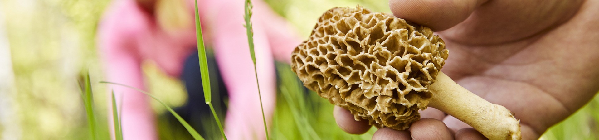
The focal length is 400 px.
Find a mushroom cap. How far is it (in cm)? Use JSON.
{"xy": [371, 65], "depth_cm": 16.0}
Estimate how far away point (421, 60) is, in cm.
16.0
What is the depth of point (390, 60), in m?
0.159
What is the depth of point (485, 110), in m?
0.171
